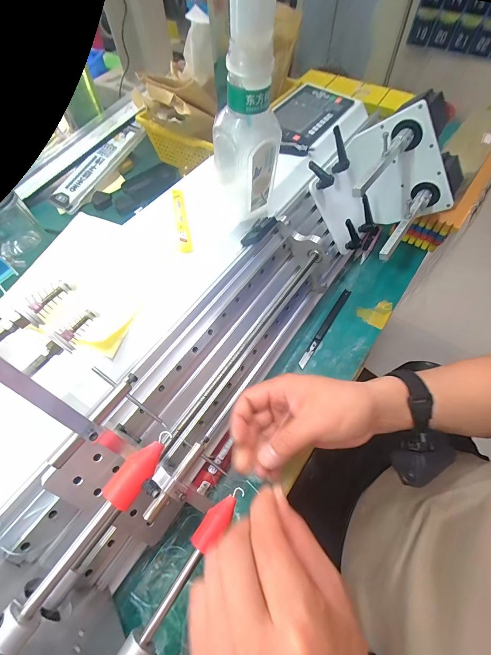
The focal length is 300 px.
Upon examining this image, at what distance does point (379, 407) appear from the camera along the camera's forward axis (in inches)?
10.99

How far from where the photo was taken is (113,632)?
0.773 ft

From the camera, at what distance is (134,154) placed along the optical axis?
2.214 feet

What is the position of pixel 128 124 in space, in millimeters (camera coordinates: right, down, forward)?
(-242, -421, 621)

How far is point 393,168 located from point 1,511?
0.539m

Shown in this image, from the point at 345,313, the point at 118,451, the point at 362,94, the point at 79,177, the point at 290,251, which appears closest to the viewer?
the point at 118,451

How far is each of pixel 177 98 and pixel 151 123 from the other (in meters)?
0.108

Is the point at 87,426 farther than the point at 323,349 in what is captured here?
No

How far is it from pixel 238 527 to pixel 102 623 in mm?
156

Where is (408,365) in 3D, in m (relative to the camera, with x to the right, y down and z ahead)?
(0.295, 0.068, 0.542)

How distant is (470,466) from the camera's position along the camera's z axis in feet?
1.494

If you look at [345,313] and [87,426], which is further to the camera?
[345,313]

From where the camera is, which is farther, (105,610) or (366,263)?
(366,263)

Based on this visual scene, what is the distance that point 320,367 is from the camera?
41.1 cm

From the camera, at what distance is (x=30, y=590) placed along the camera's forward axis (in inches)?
8.77

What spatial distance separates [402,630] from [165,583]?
0.725ft

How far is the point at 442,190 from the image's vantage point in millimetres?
382

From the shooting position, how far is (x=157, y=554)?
31.5 centimetres

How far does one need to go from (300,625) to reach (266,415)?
167 mm

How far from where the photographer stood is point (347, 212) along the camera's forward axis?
17.75 inches

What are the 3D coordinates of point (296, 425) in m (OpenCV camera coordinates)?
(0.045, 0.086, 0.265)

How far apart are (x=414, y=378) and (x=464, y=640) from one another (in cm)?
19.0

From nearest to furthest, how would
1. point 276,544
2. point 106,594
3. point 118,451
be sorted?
point 276,544 → point 118,451 → point 106,594
